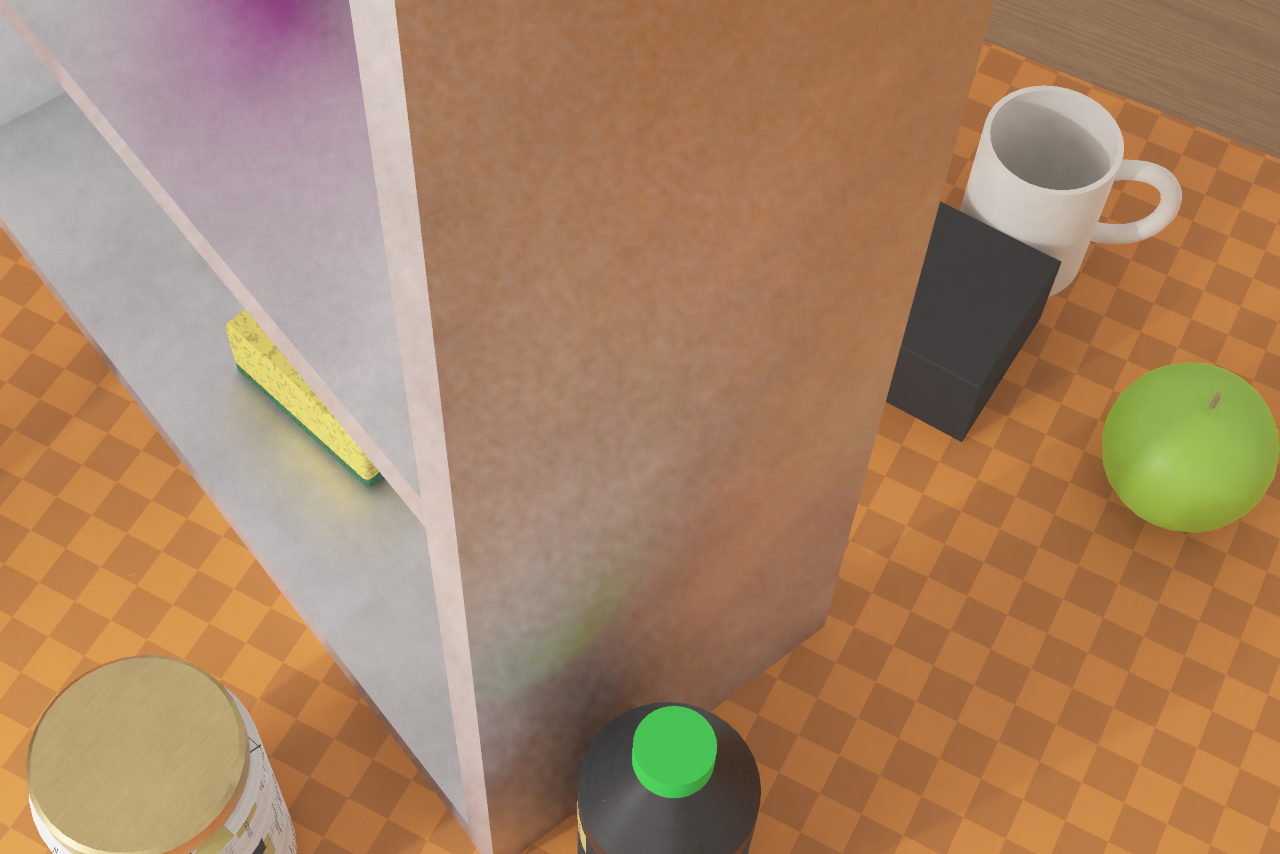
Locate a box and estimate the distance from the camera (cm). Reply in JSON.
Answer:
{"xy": [967, 320], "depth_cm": 88.4}

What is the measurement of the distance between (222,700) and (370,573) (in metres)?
0.16

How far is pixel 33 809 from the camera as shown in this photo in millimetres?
690

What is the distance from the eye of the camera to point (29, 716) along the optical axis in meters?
0.82

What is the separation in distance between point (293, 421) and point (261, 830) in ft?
0.75

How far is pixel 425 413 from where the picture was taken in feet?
1.59

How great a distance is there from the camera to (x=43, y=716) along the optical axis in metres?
0.69

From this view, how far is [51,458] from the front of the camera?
0.89 m

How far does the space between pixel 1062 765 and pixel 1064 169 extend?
0.31 metres

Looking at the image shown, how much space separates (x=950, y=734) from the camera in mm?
831

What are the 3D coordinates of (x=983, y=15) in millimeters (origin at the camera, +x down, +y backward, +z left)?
(-112, -512, -93)

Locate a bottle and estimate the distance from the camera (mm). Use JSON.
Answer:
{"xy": [667, 785], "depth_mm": 666}

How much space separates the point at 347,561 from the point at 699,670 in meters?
0.17

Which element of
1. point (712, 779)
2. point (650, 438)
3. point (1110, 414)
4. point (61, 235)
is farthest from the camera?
point (61, 235)

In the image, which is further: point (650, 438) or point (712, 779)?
point (712, 779)

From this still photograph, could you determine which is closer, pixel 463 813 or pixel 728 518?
pixel 728 518

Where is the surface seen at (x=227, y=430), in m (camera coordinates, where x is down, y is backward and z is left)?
(0.002, -0.879, 0.192)

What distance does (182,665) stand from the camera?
0.70m

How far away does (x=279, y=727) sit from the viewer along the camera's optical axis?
82.3 cm
